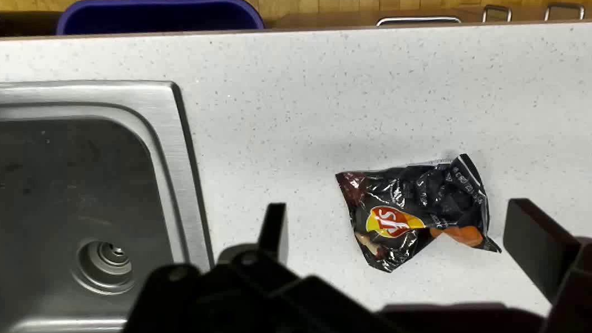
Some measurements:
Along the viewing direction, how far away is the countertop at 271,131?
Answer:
Around 42.8cm
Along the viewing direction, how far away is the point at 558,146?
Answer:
Around 41.5cm
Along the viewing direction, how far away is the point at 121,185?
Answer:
Around 61.4cm
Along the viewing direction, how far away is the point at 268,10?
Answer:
Around 121.4cm
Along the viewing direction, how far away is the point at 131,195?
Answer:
Around 62.0cm
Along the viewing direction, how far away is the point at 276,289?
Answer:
Around 9.7cm
